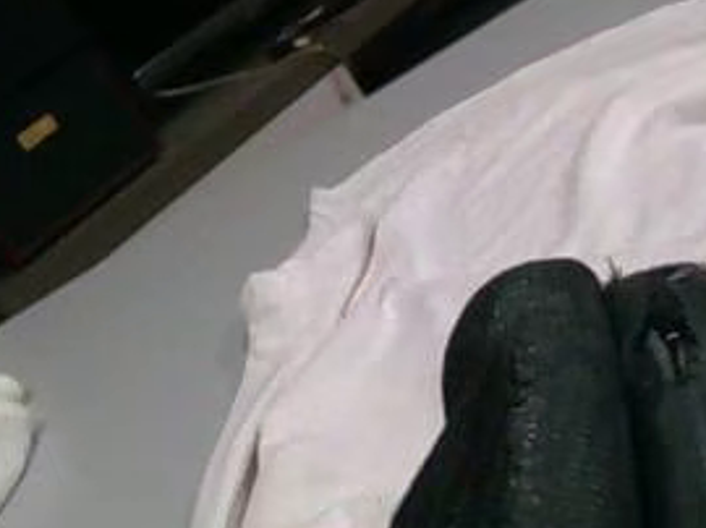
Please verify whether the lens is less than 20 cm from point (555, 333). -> yes
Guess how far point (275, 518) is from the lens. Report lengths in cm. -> about 36.2 cm
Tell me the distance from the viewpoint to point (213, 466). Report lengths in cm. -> about 41.9 cm
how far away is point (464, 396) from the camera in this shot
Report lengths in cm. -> about 7.6 cm
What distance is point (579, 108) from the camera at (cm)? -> about 52.4 cm
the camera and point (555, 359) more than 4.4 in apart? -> no
